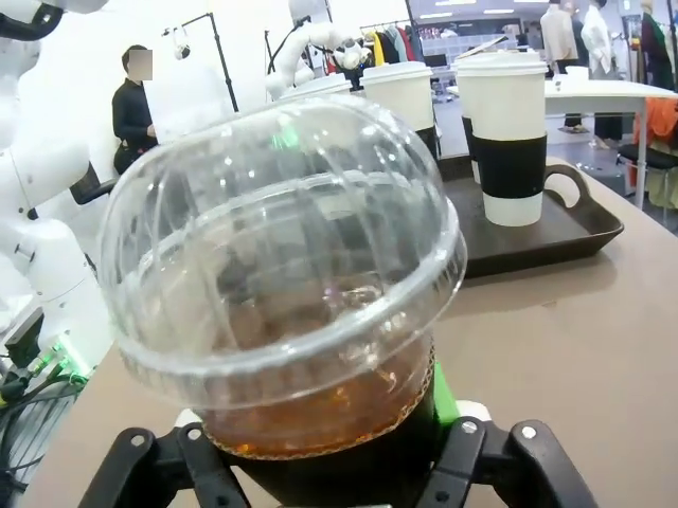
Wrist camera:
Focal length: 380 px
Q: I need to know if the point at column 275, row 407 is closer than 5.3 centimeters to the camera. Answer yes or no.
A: no
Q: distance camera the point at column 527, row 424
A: approx. 9.0 centimeters
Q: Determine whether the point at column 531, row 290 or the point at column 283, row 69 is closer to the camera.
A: the point at column 531, row 290
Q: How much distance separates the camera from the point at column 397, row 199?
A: approx. 7.5 centimeters
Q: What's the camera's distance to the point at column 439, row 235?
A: approx. 7.8 centimeters
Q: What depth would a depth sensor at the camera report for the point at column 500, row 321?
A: approx. 26.2 centimeters
